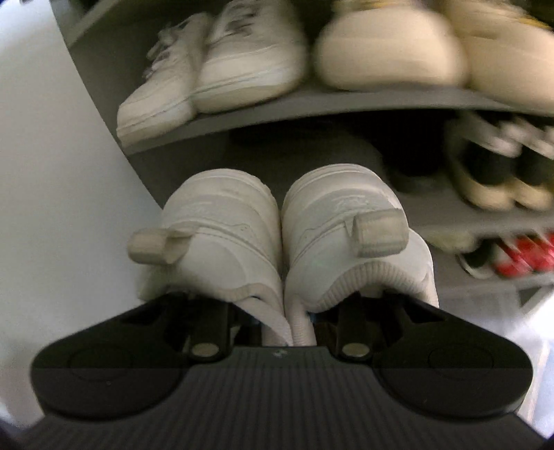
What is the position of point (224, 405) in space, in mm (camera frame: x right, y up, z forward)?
(-12, -36, 44)

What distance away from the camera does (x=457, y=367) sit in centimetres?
4.8

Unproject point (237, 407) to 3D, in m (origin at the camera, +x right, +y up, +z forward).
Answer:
(-0.009, -0.036, 0.043)

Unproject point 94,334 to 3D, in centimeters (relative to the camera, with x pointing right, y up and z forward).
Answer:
(-5.6, -3.1, 5.8)

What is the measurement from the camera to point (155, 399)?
0.043 metres

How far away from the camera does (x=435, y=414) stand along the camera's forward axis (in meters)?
0.036

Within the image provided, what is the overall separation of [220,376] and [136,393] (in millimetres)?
21

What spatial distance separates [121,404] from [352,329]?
62 millimetres

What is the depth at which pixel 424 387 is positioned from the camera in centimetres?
4.4

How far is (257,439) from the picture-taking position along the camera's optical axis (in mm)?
36

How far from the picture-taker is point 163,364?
5.3 centimetres

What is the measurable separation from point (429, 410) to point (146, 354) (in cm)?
6.8

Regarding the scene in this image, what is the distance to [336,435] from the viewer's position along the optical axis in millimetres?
37

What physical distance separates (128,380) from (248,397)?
0.030m

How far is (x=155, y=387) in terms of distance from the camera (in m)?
0.046

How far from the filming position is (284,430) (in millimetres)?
39
